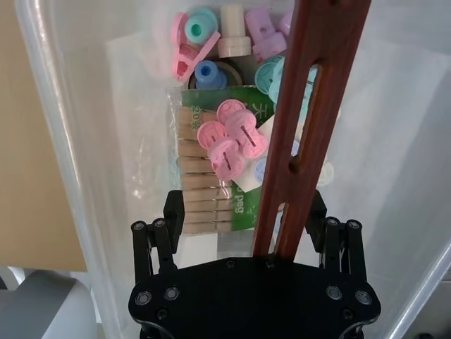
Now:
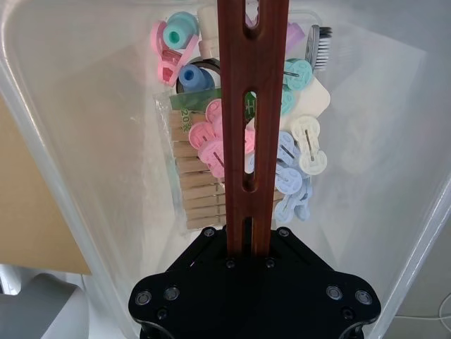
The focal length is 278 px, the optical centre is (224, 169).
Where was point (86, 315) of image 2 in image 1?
[91, 306]
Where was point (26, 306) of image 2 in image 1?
[23, 305]
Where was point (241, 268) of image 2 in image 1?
on the gripper
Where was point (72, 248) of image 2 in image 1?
[63, 247]
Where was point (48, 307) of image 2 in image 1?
[47, 305]
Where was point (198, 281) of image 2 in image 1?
on the gripper
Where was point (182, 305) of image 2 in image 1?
on the gripper
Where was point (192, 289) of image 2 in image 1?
on the gripper
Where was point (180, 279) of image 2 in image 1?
on the gripper
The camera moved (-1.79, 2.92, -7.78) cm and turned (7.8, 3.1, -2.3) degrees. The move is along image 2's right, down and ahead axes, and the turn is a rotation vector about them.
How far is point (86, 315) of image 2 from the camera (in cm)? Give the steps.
In image 1: (91, 306)
Lens distortion: small
Without the rotation = (91, 306) rotated by (-7.8, -3.1, 2.3) degrees = (53, 355)
Parallax in y = 355 - 315 = 40 px
Pixels from centre = 355 - 169 = 186 px
Depth = (focal length * move down - pixels from centre * move ahead) / parallax = (278 * 2.92 - 186 * (-7.78)) / 40 = (811.76 - (-1447.08)) / 40 = 2258.84 / 40 = 56.5 cm
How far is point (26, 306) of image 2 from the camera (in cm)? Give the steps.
In image 1: (23, 305)
Lens distortion: small
Without the rotation = (23, 305) rotated by (-7.8, -3.1, 2.3) degrees = (-26, 353)
Parallax in x = -26 - 26 = -52 px
Pixels from centre = -26 - 224 = -250 px
Depth = (focal length * move right - pixels from centre * move ahead) / parallax = (278 * (-1.79) - (-250) * (-7.78)) / (-52) = (-497.62 - 1945) / (-52) = -2442.62 / (-52) = 47.0 cm
